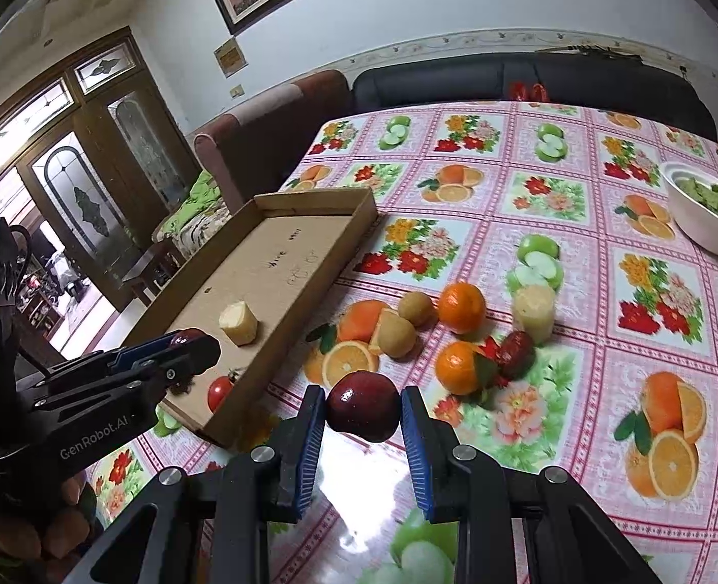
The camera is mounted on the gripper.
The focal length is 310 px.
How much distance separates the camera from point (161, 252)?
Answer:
About 1673 mm.
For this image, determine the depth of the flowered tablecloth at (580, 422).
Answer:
About 143 mm.
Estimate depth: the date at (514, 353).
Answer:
About 177 mm.
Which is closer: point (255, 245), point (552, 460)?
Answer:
Point (552, 460).
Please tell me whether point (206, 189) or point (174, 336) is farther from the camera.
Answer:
Point (206, 189).
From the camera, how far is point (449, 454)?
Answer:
About 77 mm.
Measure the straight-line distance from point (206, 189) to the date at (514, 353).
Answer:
About 2468 mm.
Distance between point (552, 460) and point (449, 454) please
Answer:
About 114 mm.
